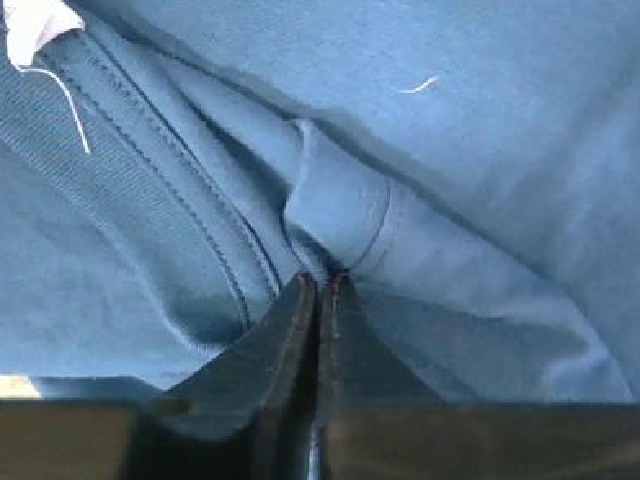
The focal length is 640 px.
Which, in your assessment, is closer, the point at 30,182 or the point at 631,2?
the point at 631,2

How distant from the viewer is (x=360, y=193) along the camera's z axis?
0.130 metres

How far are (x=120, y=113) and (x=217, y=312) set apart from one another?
4.7 centimetres

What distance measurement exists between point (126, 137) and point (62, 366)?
56 millimetres

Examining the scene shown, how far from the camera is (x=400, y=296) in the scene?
141 mm

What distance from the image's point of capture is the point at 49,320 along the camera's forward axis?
0.476 feet

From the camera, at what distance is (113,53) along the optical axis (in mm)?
126

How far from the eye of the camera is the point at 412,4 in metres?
0.119

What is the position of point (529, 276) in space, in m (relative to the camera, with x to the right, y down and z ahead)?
(0.045, 0.008, 0.137)

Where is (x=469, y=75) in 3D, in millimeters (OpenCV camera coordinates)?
(29, -32, 124)

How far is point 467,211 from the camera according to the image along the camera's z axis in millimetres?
137

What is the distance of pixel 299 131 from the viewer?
13.2 cm

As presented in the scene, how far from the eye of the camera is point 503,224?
137 millimetres

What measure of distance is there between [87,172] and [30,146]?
0.040ft

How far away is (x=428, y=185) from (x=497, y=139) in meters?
0.017

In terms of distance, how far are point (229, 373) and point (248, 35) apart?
7.1 cm

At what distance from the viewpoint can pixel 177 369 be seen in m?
0.149

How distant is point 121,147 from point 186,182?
0.048 ft

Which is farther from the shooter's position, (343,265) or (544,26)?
(343,265)

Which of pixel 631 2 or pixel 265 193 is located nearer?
pixel 631 2

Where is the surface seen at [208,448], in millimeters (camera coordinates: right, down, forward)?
(-8, 14, 44)
